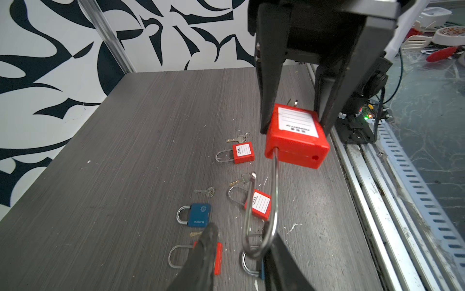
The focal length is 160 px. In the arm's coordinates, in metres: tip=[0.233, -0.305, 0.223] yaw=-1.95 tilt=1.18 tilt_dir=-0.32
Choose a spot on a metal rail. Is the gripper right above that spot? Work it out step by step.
Metal rail: at (364, 189)
Going straight down, the gripper lands at: (255, 267)
Gap right in the image ≈ 0.219 m
Gap up in the image ≈ 0.111 m
Image right, in the arm's axes = (cos(yaw), sin(yaw)) = (cos(-1.95), sin(-1.95)) = (-0.370, -0.929)
Image up, in the arm's axes = (-sin(yaw), cos(yaw)) = (0.929, -0.370)
Move = gap right × image right + gap up × image up = 0.219 × (-0.370, -0.929) + 0.111 × (0.929, -0.370) = (0.022, -0.245) m
Target = tip + move = (0.233, -0.305) + (0.022, -0.245) = (0.255, -0.550) m
Distance to move = √(0.022² + (-0.245)²) = 0.246 m
Lined up (within 0.02 m)? 0.246 ≥ 0.02, so no
